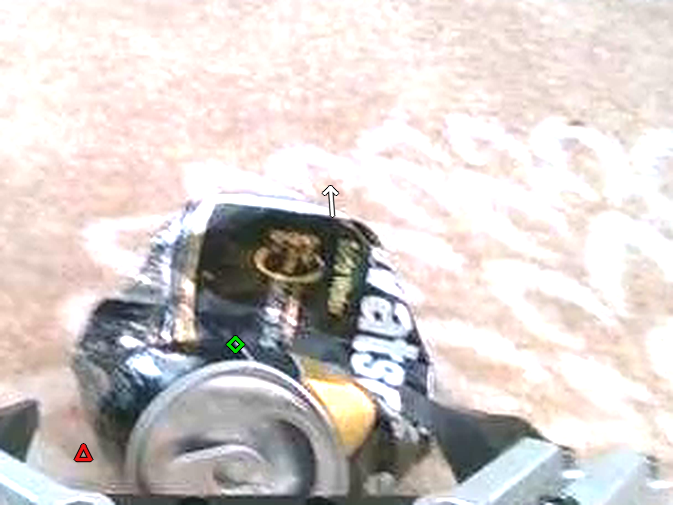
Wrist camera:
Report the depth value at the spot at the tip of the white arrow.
About 14.3 inches from the camera.
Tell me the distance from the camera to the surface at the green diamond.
Close to 8.4 inches.
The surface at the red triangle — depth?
Depth: 9.1 inches.
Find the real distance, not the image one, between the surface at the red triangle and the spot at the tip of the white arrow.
roughly 6.7 inches
